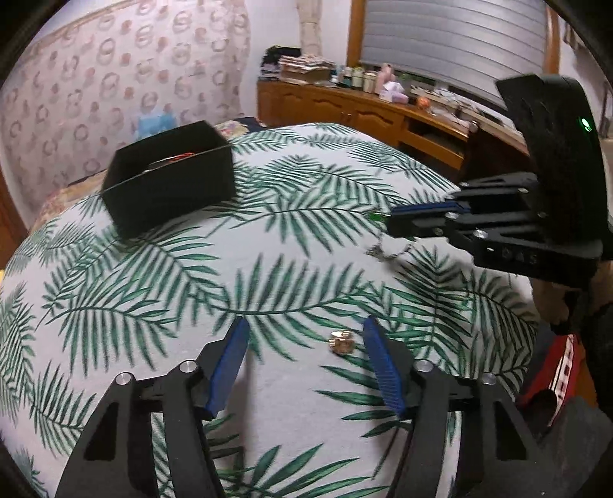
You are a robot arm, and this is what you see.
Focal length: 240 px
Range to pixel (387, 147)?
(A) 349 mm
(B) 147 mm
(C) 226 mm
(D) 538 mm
(A) 349 mm
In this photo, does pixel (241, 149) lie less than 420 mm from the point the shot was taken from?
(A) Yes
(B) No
(A) Yes
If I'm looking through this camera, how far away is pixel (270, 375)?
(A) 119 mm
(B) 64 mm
(A) 119 mm
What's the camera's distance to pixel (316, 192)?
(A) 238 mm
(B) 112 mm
(A) 238 mm
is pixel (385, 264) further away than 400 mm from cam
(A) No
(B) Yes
(A) No
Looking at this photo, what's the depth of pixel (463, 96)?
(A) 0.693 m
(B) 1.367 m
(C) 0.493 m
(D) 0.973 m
(D) 0.973 m
